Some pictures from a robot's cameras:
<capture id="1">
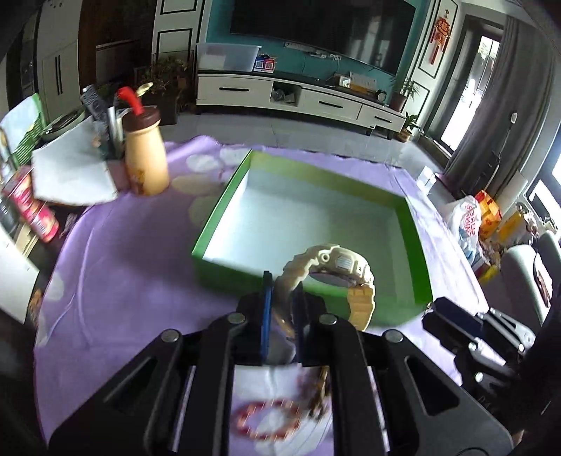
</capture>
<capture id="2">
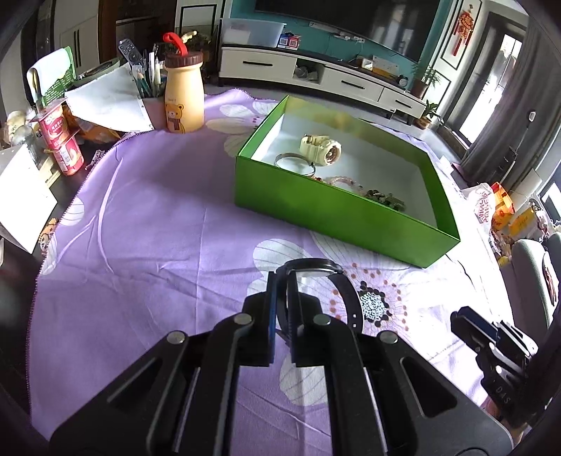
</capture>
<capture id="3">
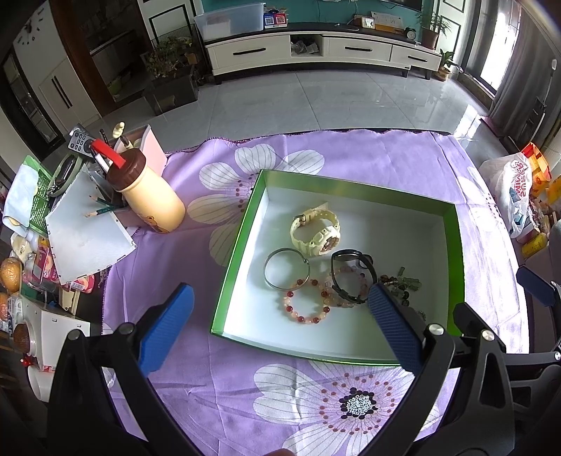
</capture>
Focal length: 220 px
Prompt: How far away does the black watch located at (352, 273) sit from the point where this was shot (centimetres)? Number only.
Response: 27.1

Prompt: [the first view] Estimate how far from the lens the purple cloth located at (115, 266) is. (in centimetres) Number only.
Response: 22.2

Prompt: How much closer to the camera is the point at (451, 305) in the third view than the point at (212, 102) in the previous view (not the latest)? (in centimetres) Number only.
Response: 21.4

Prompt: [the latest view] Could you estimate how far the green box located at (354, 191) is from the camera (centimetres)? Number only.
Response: 26.6

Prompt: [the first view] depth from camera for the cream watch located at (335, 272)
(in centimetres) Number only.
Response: 11.7

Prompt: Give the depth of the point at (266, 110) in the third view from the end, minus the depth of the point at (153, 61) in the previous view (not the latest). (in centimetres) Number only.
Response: 147.3

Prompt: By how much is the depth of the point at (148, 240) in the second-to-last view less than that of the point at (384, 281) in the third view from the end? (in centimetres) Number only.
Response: 8.9

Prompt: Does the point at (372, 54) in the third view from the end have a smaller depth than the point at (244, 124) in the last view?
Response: no

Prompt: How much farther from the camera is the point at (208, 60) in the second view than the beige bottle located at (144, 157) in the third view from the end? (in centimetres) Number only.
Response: 109.1

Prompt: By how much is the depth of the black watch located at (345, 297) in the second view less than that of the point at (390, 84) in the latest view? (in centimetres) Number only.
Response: 118.6

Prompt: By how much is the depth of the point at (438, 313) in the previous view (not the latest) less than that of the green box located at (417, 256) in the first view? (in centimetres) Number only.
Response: 4.5

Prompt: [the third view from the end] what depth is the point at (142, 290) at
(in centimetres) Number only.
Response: 21.4

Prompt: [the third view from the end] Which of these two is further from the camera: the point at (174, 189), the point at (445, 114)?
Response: point at (445, 114)

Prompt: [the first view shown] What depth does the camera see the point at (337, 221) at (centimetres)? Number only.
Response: 35.8

